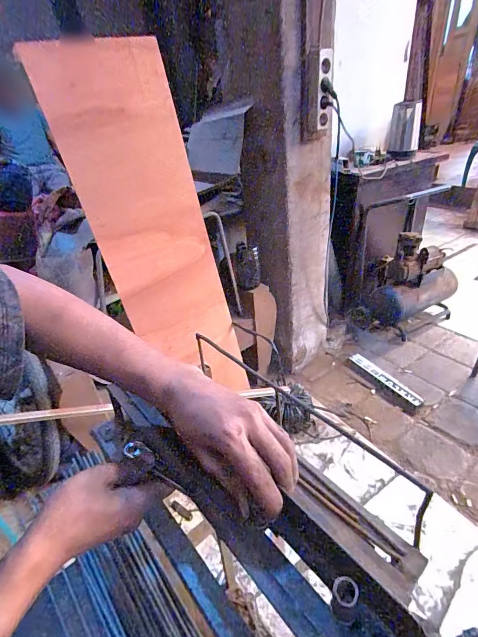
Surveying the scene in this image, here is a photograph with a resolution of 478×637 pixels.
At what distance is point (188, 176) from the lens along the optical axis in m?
1.060

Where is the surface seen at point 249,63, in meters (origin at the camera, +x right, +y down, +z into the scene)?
(0.029, -0.733, 1.004)

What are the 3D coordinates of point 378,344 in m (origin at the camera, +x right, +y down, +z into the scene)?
(0.698, 0.131, 1.742)

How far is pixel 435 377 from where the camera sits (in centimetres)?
149.7

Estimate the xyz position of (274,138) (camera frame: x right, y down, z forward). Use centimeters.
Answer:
(11.7, -58.8, 114.4)

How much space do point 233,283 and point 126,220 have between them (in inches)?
17.61

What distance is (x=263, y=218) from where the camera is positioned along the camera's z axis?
1.302m

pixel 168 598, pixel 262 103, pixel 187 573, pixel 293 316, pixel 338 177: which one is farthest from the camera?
pixel 338 177

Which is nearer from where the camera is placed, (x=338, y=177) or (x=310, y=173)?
(x=310, y=173)

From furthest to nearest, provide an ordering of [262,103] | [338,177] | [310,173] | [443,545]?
[338,177], [310,173], [262,103], [443,545]

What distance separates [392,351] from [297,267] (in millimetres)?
674

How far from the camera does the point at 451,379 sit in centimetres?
147.2

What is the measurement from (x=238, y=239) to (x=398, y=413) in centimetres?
89.9

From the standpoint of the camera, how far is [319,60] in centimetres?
102.9

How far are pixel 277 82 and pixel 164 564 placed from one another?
3.918 feet

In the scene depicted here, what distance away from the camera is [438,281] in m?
1.744

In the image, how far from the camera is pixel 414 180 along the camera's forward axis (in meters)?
1.692

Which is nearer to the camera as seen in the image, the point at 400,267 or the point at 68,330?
the point at 68,330

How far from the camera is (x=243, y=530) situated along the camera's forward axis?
0.931ft

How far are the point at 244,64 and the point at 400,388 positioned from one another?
1261 millimetres

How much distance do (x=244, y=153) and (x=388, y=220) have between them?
2.779 feet

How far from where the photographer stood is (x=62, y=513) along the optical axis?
286mm
